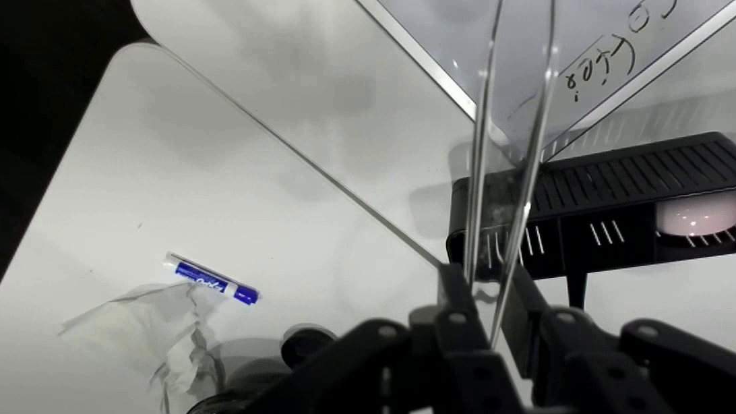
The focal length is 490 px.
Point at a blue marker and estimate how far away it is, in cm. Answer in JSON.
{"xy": [193, 272], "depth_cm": 62.4}
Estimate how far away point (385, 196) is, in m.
0.537
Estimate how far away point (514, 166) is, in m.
0.496
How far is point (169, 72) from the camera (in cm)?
48.3
